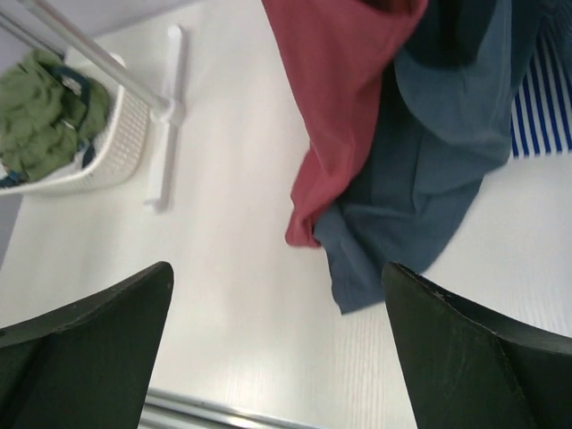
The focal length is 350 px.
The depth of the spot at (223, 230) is 510 mm.
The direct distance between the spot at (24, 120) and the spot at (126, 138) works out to 245 mm.
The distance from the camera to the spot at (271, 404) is 411 mm.
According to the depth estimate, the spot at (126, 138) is 578 mm from the camera.
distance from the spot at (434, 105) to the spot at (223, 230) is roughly 342 mm
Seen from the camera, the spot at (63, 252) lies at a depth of 648 mm.
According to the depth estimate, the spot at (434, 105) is 248 mm from the camera.
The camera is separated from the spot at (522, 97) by 385 mm.
